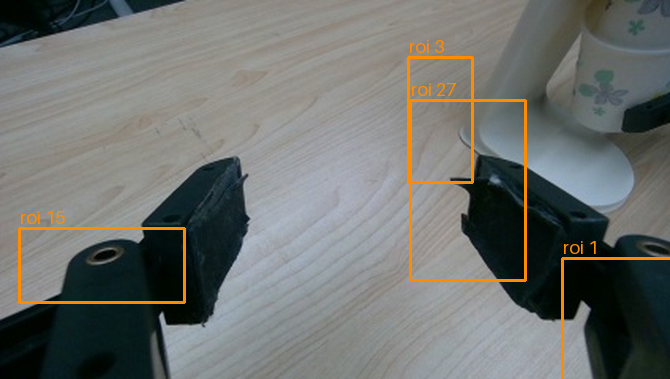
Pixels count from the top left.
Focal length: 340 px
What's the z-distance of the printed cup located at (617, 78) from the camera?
Its depth is about 23.3 cm.
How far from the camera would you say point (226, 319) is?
Point (226, 319) sits about 20.5 cm away.
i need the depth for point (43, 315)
About 6.3 cm.
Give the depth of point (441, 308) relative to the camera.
Close to 21.6 cm.
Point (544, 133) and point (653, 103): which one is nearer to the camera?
Point (653, 103), I think.
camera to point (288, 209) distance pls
Roughly 25.3 cm.
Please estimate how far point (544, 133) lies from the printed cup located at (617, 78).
They're about 7.2 cm apart.
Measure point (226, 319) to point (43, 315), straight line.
Somewhere around 15.3 cm.
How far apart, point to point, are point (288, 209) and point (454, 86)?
approx 22.1 cm
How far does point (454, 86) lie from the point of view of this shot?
Its depth is about 35.1 cm.
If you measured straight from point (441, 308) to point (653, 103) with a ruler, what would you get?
Just about 20.8 cm.
